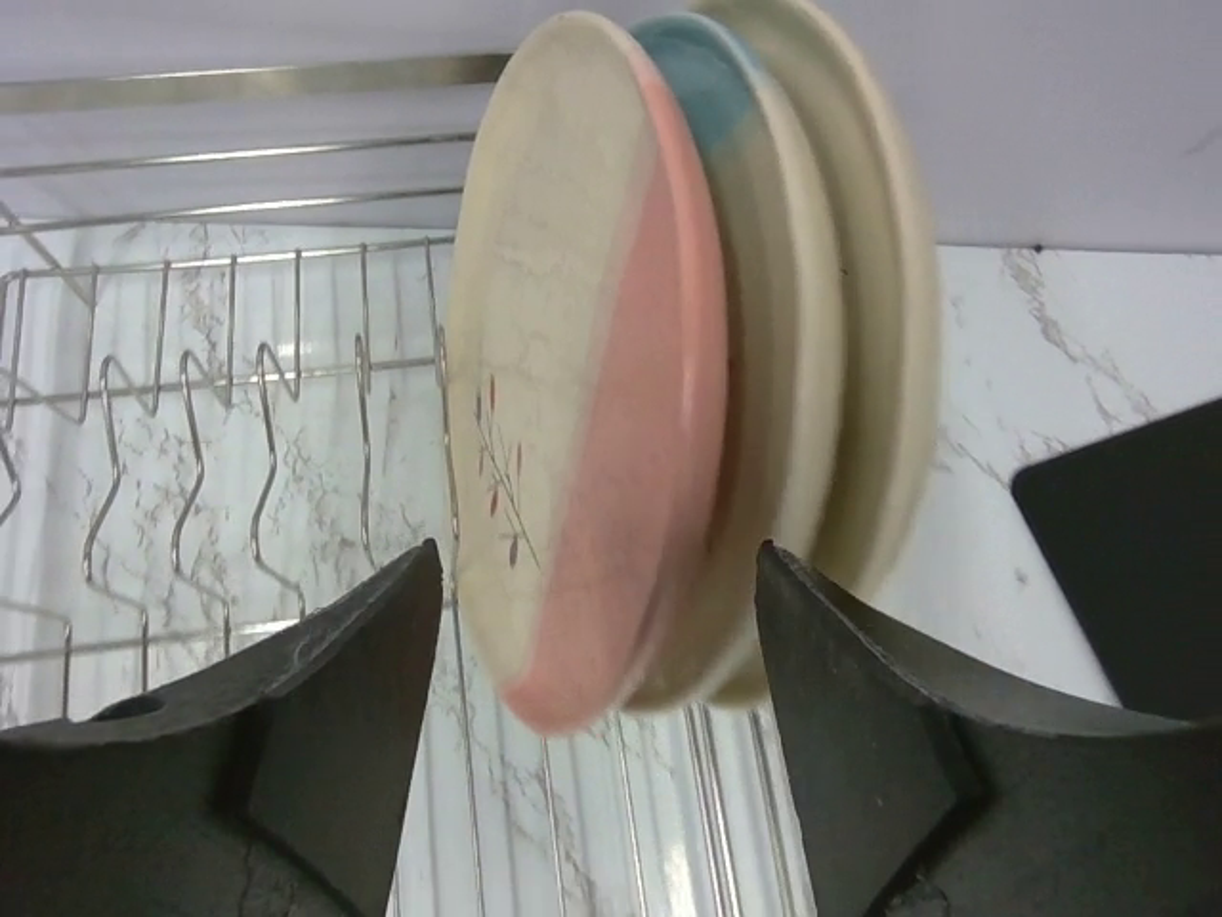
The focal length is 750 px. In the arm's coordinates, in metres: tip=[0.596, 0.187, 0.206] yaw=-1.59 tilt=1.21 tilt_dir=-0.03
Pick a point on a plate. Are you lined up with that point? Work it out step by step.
Plate: at (770, 199)
Spot straight below the gripper: (591, 599)
Gap right in the image ≈ 0.035 m
Gap up in the image ≈ 0.072 m
Image right, in the arm's axes = (cos(yaw), sin(yaw)) = (cos(-1.59), sin(-1.59)) = (-0.019, -1.000)
Image up, in the arm's axes = (-sin(yaw), cos(yaw)) = (1.000, -0.019)
Move = gap right · image right + gap up · image up = 0.035 · (-0.019, -1.000) + 0.072 · (1.000, -0.019) = (0.071, -0.036) m
Target = tip + move = (0.596, 0.187) + (0.071, -0.036) = (0.667, 0.151) m
Length of the move = √(0.071² + (-0.036)²) = 0.080 m
Lined up (within 0.02 m)? 0.080 ≥ 0.02, so no
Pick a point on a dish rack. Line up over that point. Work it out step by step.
Dish rack: at (226, 440)
Spot straight below the gripper: (591, 599)
Gap right in the image ≈ -0.166 m
Gap up in the image ≈ 0.095 m
Image right, in the arm's axes = (cos(yaw), sin(yaw)) = (cos(-1.59), sin(-1.59)) = (-0.019, -1.000)
Image up, in the arm's axes = (-sin(yaw), cos(yaw)) = (1.000, -0.019)
Move = gap right · image right + gap up · image up = -0.166 · (-0.019, -1.000) + 0.095 · (1.000, -0.019) = (0.098, 0.164) m
Target = tip + move = (0.596, 0.187) + (0.098, 0.164) = (0.694, 0.351) m
Length of the move = √(0.098² + 0.164²) = 0.191 m
Already lined up (within 0.02 m)? 0.191 ≥ 0.02, so no
